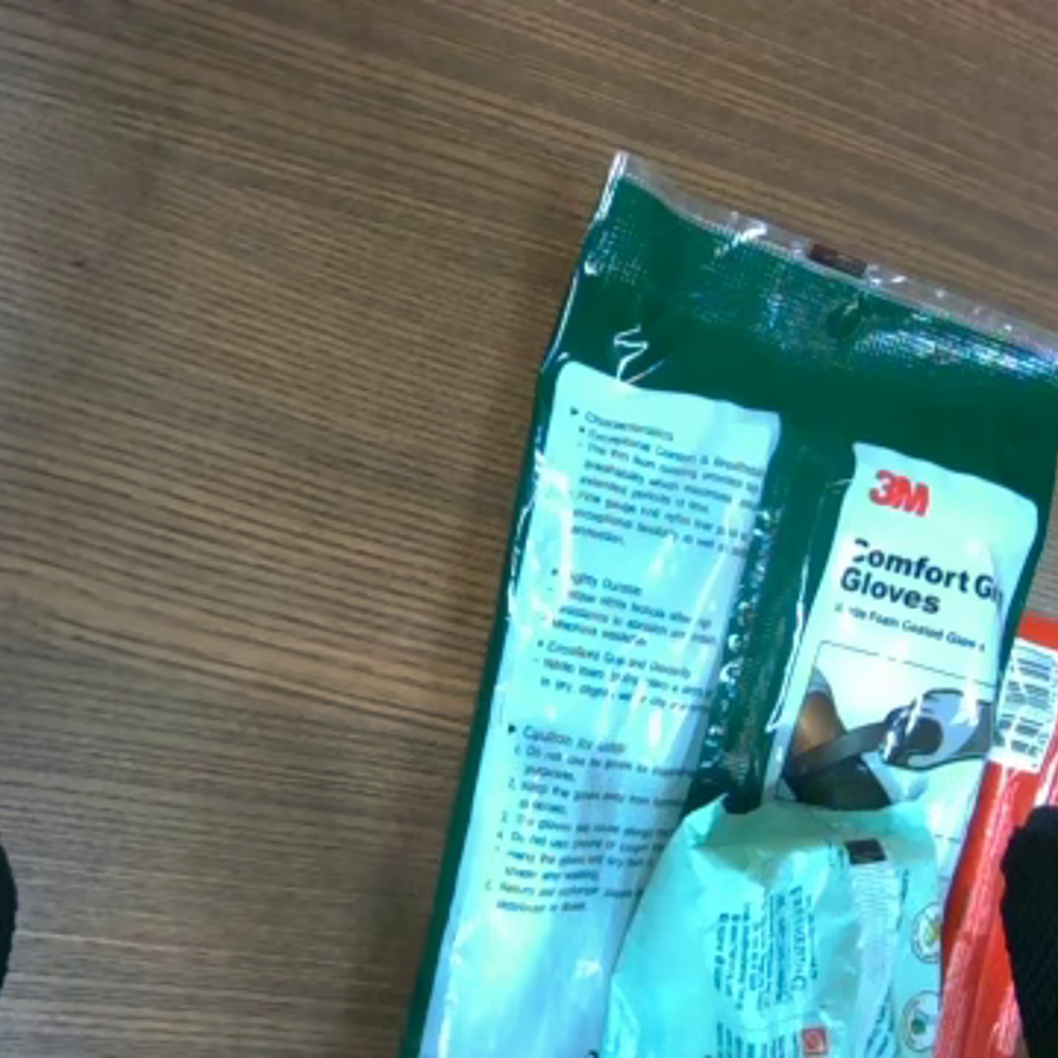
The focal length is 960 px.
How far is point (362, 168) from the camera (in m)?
0.201
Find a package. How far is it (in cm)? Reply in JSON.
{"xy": [792, 459], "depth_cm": 21.2}
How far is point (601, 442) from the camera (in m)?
0.202
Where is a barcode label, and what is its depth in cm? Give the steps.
Pixel: (1033, 671)
Edges: (1016, 769), (1040, 648)
Span in the image = sqrt((1040 - 1016)**2 + (769 - 648)**2) = 123 px
Real span ~ 3.1 cm
Depth = focal length * real span / span in the image = 960 * 3.1 / 123 = 24.2 cm
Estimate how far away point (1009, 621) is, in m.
0.232
